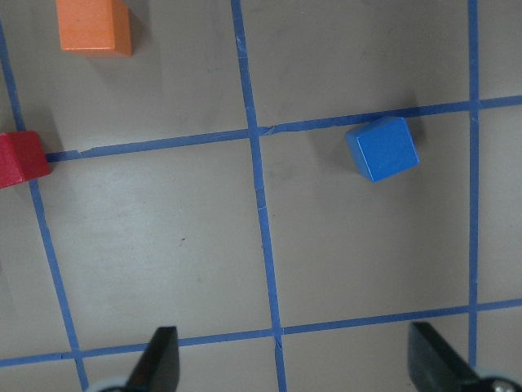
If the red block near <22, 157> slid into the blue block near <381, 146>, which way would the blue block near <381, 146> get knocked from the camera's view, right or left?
right
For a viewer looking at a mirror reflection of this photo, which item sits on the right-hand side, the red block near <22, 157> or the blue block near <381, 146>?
the red block
